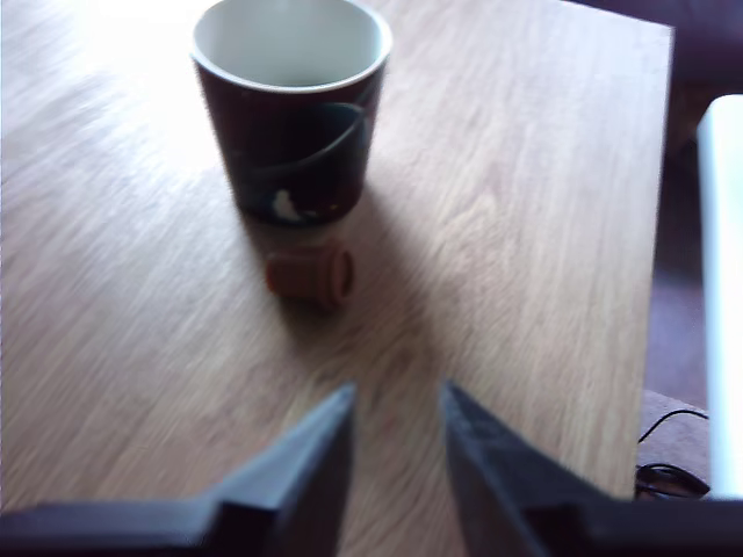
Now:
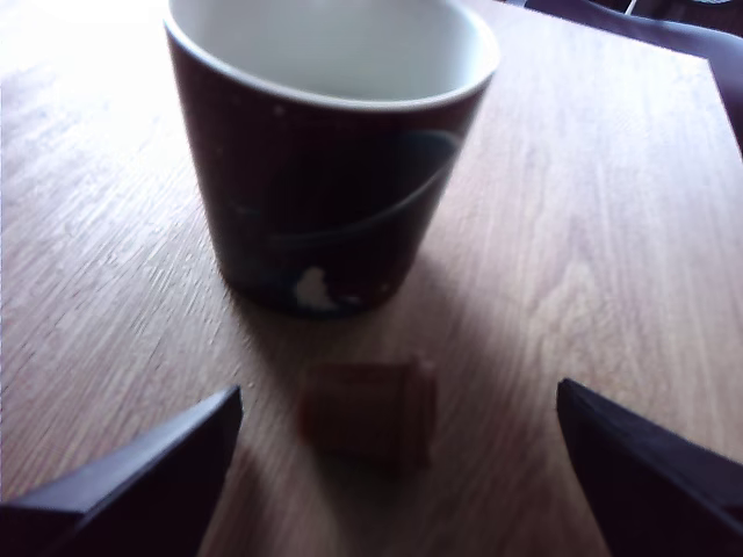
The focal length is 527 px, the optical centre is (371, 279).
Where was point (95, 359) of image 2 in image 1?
[156, 245]
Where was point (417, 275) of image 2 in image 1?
[365, 202]
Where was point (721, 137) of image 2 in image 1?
[653, 97]
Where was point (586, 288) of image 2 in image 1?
[488, 212]
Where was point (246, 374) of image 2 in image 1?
[244, 257]
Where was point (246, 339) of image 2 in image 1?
[246, 238]
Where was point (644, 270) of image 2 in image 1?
[538, 201]
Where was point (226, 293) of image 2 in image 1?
[236, 211]
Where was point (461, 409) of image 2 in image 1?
[376, 281]
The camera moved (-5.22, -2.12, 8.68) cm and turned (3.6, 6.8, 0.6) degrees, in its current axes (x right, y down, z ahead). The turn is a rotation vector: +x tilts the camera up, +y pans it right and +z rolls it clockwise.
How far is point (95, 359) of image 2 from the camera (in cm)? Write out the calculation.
Match in image 1: (156, 245)
Lens distortion: small
With the camera's turn undone = (156, 245) rotated by (-3.6, -6.8, -0.6) degrees = (79, 280)
Parallax in y = 280 - 359 = -79 px
Pixels from centre = 280 - 279 = 1 px
Depth = (focal length × move down - pixels from centre × move ahead) / parallax = (527 × (-2.12) - 1 × 8.68) / (-79) = (-1117.24 - 8.68) / (-79) = -1125.92 / (-79) = 14.3 cm
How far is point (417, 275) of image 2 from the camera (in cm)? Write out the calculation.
Match in image 1: (365, 202)
Lens distortion: small
With the camera's turn undone = (365, 202) rotated by (-3.6, -6.8, -0.6) degrees = (302, 235)
Parallax in x = 302 - 417 = -115 px
Pixels from centre = 302 - 371 = -69 px
Depth = (focal length × move right - pixels from centre × move ahead) / parallax = (527 × (-5.22) - (-69) × 8.68) / (-115) = (-2750.94 - (-598.92)) / (-115) = -2152.02 / (-115) = 18.7 cm
